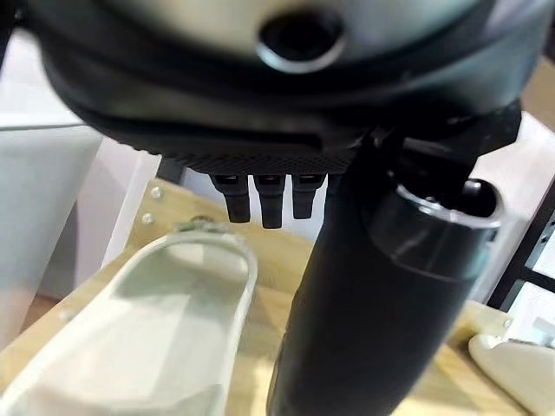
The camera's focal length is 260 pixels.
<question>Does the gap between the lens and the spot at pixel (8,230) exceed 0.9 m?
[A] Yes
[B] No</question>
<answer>B</answer>
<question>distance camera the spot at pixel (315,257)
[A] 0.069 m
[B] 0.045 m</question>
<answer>A</answer>
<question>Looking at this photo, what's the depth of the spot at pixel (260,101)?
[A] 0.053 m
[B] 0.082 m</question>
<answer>A</answer>
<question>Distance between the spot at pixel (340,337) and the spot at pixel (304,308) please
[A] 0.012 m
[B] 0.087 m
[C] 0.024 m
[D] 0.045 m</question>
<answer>A</answer>
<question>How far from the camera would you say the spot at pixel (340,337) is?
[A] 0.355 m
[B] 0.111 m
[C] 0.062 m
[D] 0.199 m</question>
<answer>C</answer>
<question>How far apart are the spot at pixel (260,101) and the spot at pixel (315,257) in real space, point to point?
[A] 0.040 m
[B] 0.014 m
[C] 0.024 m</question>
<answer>A</answer>
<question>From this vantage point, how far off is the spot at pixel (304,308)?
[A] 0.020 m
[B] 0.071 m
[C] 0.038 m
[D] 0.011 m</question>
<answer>B</answer>
